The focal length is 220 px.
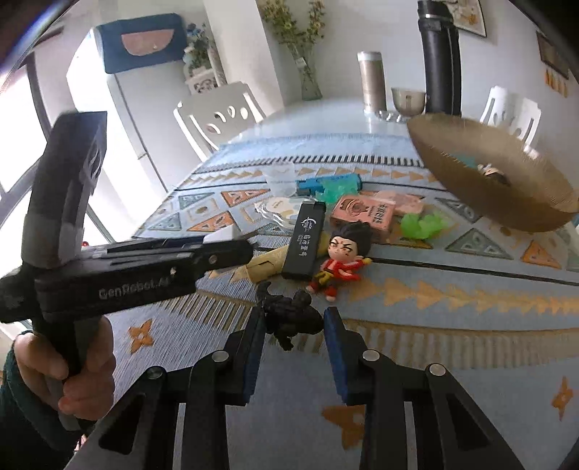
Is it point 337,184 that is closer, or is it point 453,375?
point 453,375

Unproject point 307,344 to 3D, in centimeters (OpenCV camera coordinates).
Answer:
(1.0, 6.0, 14.4)

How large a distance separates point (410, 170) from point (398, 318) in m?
0.228

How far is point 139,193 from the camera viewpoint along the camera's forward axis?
948 mm

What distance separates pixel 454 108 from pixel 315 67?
64.4cm

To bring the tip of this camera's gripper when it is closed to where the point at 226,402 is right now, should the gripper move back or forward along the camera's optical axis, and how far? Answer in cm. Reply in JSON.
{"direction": "back", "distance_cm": 6.7}

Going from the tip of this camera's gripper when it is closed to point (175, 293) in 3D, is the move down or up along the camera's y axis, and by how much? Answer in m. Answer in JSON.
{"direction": "up", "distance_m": 0.021}

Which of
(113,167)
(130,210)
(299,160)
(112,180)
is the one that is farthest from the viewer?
(130,210)

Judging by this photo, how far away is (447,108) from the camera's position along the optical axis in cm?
37.4

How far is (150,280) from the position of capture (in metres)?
0.077

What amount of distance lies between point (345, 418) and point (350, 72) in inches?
42.35

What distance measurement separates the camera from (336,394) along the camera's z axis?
116 mm

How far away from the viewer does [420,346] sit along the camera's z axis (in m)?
0.123

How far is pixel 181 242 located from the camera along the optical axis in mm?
164

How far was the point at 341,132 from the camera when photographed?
411mm

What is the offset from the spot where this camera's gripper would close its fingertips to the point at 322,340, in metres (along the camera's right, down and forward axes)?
(0.020, 0.021, 0.014)

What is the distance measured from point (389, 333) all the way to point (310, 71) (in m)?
1.023

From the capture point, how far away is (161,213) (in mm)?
326

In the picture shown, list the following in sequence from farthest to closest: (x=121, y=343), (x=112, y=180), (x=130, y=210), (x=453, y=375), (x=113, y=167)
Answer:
(x=130, y=210) → (x=112, y=180) → (x=113, y=167) → (x=121, y=343) → (x=453, y=375)

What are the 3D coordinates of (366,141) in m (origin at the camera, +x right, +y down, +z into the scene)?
(0.138, -0.213, 0.357)

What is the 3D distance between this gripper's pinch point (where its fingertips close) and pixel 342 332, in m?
0.042

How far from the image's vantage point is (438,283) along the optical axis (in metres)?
0.150

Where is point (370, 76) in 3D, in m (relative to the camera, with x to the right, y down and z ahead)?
(0.212, -0.486, 0.426)

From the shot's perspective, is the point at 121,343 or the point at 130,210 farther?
the point at 130,210

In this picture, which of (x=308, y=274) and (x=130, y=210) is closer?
(x=308, y=274)

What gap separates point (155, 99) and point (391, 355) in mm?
1227

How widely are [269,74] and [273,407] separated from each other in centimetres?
100.6
